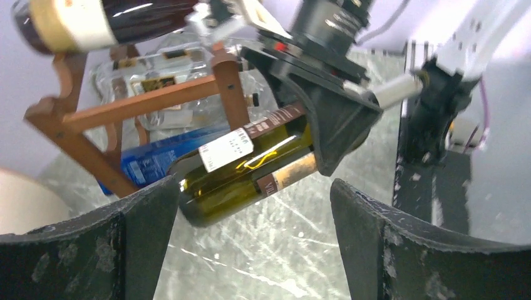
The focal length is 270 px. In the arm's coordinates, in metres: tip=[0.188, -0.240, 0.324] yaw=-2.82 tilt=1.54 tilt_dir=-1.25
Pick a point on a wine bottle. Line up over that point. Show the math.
Wine bottle: pixel (244, 169)
Going straight down, the gripper lands at: (284, 292)
Gap right in the image ≈ -0.019 m
Gap up in the image ≈ 0.056 m
Image right, in the arm's axes = (cos(yaw), sin(yaw)) = (cos(-2.82), sin(-2.82)) = (-0.949, -0.316)
Image up, in the arm's axes = (-sin(yaw), cos(yaw)) = (0.316, -0.949)
Move = gap right × image right + gap up × image up = -0.019 × (-0.949, -0.316) + 0.056 × (0.316, -0.949) = (0.036, -0.047) m
Goal = tip + move = (0.188, -0.240) + (0.036, -0.047) = (0.224, -0.287) m
Length of the move = √(0.036² + (-0.047)²) = 0.059 m
Already lined up (within 0.02 m)? 0.059 ≥ 0.02, so no
